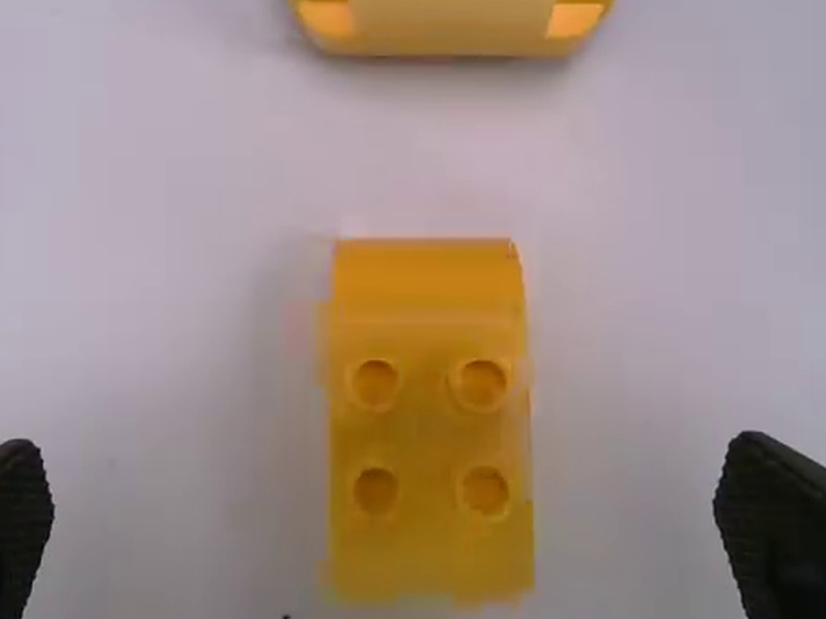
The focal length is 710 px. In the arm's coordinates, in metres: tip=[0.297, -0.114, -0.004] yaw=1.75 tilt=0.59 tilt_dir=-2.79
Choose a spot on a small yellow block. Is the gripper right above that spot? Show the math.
Small yellow block: pixel (430, 457)
Going straight down, the gripper lands at: (395, 456)
Error right in the image ~ 0.005 m
Error up in the image ~ 0.000 m
Image right, in the arm's axes = (cos(yaw), sin(yaw)) = (cos(1.75), sin(1.75)) = (-0.178, 0.984)
Image up, in the arm's axes = (-sin(yaw), cos(yaw)) = (-0.984, -0.178)
Move = error right * image right + error up * image up = 0.005 * (-0.178, 0.984) + 0.000 * (-0.984, -0.178) = (-0.001, 0.005) m
Target = tip + move = (0.297, -0.114) + (-0.001, 0.005) = (0.296, -0.109) m
Length of the move = sqrt((-0.001)**2 + 0.005**2) = 0.005 m
Lined up (within 0.02 m)? 0.005 < 0.02, so yes
